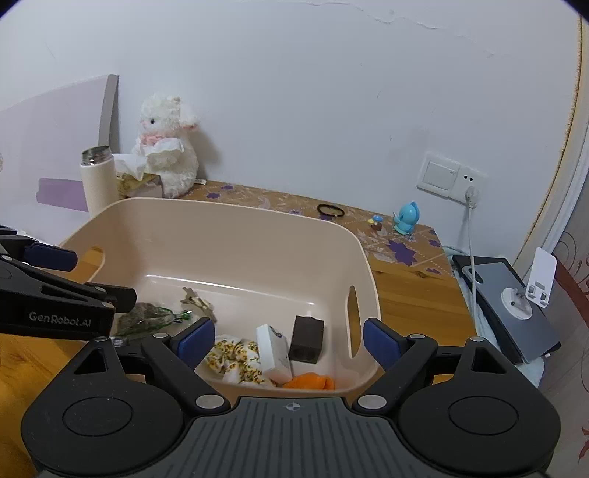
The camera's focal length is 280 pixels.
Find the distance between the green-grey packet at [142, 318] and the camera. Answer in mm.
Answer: About 259 mm.
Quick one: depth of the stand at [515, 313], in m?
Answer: Roughly 0.444 m from the viewpoint.
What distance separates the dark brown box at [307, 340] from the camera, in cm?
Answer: Depth: 27.4 cm.
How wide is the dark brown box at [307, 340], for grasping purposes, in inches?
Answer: Somewhere near 1.3 in.
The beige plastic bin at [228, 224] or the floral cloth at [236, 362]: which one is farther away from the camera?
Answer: The farther one is the beige plastic bin.
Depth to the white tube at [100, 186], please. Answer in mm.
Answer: The camera is 360 mm from the white tube at [100, 186].
